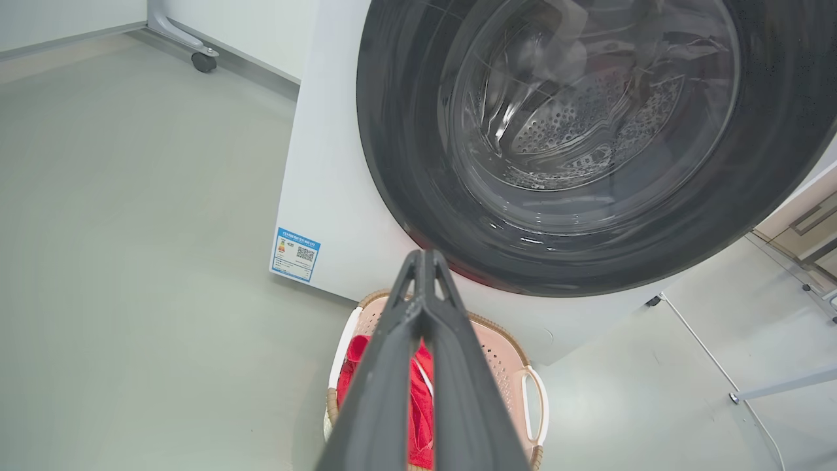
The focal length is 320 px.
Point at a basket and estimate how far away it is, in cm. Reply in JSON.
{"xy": [507, 358], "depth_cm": 52.4}
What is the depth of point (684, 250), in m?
0.41
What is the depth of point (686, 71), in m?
0.31
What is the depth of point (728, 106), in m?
0.31
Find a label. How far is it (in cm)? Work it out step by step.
Pixel: (295, 252)
Endpoints: (274, 249), (315, 261)
Size in the image = √((315 − 274)² + (261 − 249)²) = 43 px
Real size ≈ 7.2 cm
Distance = focal length × real size / size in the image = 320 × 7.2 / 43 = 53.6 cm
